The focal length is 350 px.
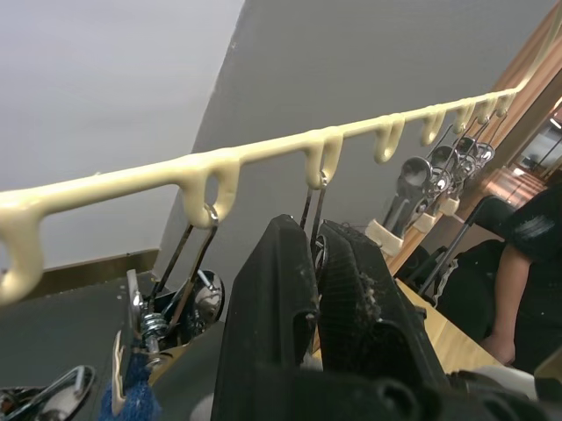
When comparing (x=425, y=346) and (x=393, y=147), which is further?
(x=393, y=147)

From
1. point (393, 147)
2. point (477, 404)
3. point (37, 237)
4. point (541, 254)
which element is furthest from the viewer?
point (541, 254)

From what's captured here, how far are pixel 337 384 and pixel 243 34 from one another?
89.7 cm

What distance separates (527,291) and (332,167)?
98.2 cm

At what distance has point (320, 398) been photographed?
5.2cm

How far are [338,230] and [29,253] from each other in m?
0.070

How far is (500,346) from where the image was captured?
0.885m

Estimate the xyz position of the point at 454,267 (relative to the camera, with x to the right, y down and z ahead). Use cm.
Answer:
(48.6, 15.8, 95.8)

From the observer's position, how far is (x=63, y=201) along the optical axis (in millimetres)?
72

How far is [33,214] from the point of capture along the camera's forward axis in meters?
0.068

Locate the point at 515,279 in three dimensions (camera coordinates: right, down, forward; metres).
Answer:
(0.592, 0.174, 0.859)

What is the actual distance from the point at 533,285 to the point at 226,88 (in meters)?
0.930

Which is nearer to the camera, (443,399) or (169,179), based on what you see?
(443,399)

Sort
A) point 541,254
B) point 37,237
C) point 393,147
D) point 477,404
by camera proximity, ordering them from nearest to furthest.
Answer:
1. point 477,404
2. point 37,237
3. point 393,147
4. point 541,254

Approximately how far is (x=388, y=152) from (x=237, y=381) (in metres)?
0.102

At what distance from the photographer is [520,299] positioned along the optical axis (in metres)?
0.862

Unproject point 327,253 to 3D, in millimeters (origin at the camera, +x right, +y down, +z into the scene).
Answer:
(12, 11, 87)

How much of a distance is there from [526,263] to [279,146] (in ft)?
3.213

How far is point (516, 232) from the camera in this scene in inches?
33.65

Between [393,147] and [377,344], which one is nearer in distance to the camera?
[377,344]

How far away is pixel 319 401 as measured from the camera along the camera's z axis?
0.052 m

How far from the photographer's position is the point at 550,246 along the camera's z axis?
81.9cm

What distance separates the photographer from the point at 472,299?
0.921 metres
